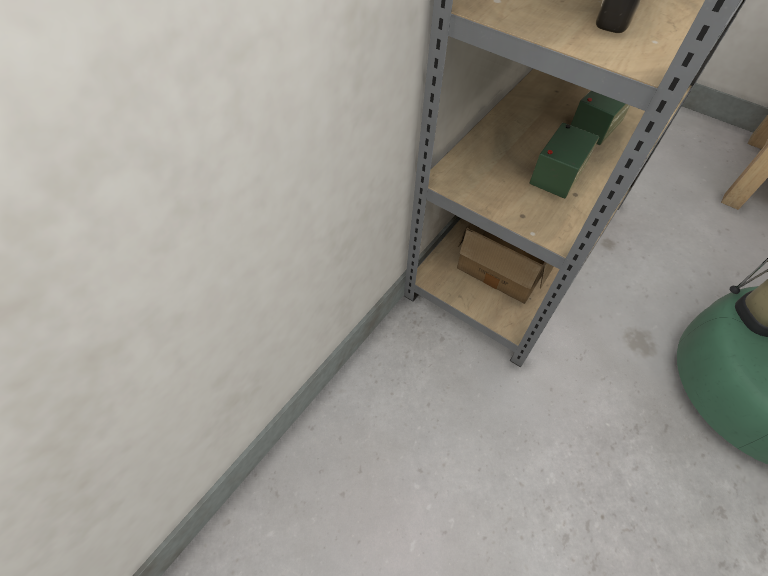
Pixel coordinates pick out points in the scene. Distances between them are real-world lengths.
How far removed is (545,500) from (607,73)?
1.052 metres

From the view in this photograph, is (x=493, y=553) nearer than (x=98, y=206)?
No

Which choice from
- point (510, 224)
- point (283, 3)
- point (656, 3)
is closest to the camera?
point (283, 3)

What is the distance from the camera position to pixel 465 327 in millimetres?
1578

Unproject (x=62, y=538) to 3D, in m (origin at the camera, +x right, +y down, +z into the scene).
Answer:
(-0.530, 0.413, 0.782)

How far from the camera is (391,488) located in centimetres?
128.4

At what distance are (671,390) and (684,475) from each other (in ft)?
0.841

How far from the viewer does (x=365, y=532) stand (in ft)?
4.009

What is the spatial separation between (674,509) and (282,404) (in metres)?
1.086

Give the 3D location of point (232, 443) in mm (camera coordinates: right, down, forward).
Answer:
(-363, 372, 1137)

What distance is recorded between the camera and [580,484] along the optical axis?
1.301 metres

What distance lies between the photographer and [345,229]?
3.469 feet

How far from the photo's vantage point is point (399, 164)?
3.664 ft

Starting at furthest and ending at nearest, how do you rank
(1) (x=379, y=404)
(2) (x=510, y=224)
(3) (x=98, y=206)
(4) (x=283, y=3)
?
1. (1) (x=379, y=404)
2. (2) (x=510, y=224)
3. (4) (x=283, y=3)
4. (3) (x=98, y=206)

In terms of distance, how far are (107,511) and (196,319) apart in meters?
0.401

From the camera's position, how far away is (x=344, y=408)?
4.623ft

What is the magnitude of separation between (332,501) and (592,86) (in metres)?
1.128

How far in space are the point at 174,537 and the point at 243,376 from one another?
0.446 m

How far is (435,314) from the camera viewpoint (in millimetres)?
1604

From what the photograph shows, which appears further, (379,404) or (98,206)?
(379,404)

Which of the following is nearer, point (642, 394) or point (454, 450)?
point (454, 450)

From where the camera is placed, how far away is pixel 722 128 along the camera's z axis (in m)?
2.226

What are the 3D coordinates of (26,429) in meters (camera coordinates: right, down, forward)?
(-0.457, 0.181, 0.607)
